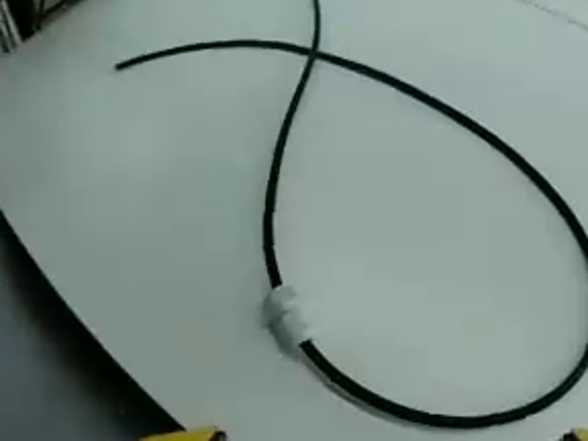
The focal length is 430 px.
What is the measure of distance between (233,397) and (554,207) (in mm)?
236

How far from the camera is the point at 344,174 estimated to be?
28.9 centimetres

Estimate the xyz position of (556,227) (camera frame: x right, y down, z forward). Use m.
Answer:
(0.170, 0.003, 0.244)

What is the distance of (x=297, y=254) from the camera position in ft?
0.84

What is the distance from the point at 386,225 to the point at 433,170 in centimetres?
5.8

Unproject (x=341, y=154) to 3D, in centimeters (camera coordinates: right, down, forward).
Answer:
(3.3, -4.7, 29.9)

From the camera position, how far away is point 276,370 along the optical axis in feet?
0.71

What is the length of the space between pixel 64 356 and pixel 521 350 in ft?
0.92

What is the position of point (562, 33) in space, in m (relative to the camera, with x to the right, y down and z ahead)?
(0.291, -0.225, 0.390)

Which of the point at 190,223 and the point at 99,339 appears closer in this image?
the point at 99,339

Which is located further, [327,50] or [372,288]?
[327,50]

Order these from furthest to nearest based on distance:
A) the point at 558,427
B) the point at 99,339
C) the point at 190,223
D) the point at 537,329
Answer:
the point at 190,223 > the point at 99,339 > the point at 537,329 > the point at 558,427

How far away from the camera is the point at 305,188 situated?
28.5cm

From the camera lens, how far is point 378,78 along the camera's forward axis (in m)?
0.35

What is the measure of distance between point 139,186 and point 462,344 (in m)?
0.24

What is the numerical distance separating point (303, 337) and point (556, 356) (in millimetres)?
140

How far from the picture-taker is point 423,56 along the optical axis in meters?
0.37

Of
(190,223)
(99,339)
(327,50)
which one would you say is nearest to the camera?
(99,339)

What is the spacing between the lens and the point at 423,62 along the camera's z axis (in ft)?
1.18

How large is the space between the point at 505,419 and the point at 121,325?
0.22 metres

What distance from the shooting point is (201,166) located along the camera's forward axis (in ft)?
1.01

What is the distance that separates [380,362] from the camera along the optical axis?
211mm

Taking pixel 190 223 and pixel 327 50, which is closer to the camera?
pixel 190 223
